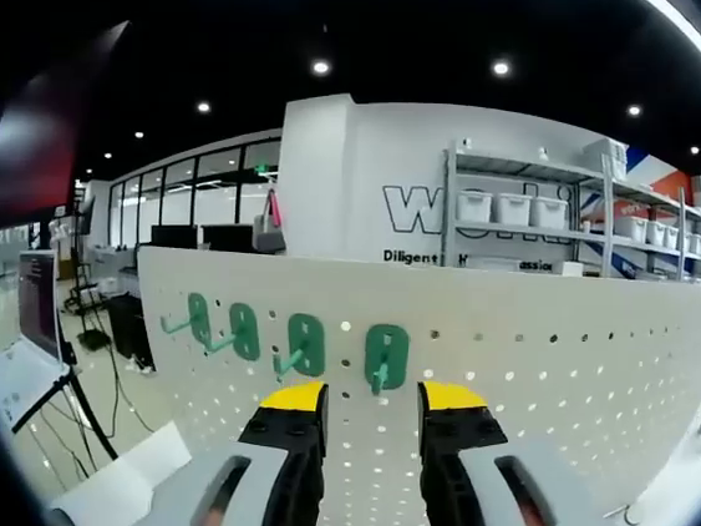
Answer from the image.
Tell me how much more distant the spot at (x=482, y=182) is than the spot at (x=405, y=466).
~6.9 feet
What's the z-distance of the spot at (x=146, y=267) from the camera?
~0.7 feet
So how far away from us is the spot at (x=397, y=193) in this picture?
~8.2 feet
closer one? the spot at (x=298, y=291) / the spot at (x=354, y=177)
the spot at (x=298, y=291)
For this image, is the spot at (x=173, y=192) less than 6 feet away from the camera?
no
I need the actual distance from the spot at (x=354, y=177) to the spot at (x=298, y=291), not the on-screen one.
~8.5 feet
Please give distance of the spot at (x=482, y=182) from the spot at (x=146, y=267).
~8.7 feet
